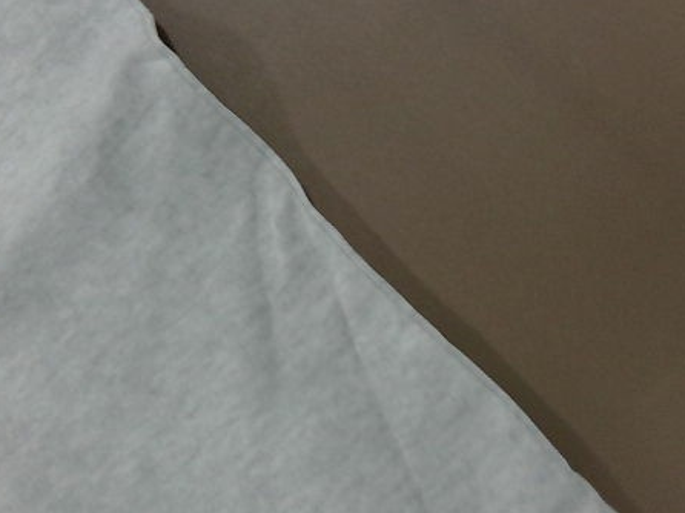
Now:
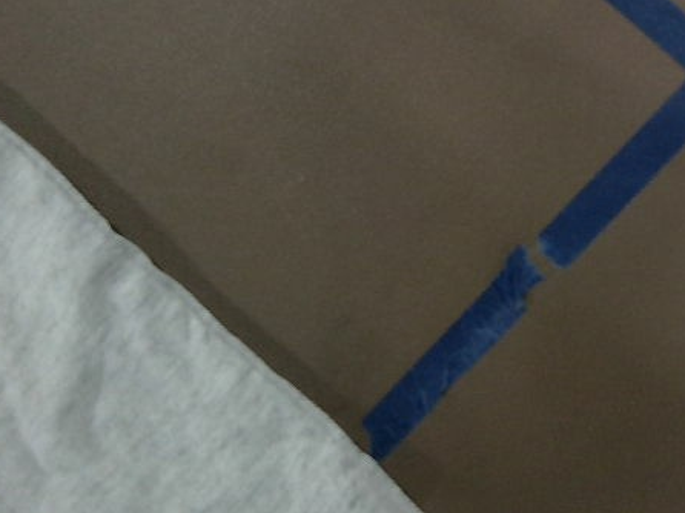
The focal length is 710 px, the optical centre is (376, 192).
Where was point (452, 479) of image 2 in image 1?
out of view
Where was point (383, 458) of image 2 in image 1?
out of view
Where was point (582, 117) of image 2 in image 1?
out of view
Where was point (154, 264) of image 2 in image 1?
[602, 499]
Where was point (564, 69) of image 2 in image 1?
out of view
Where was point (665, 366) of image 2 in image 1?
out of view
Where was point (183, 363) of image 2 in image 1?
out of view
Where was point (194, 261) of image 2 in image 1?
[633, 498]
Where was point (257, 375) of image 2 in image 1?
out of view
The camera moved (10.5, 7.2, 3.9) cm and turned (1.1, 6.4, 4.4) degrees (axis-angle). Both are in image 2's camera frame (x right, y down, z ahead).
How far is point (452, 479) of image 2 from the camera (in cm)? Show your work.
Match in image 1: out of view, so can't triangulate
Depth ≈ 16.8 cm
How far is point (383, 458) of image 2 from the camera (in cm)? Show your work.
Match in image 1: out of view, so can't triangulate
Depth ≈ 16.9 cm
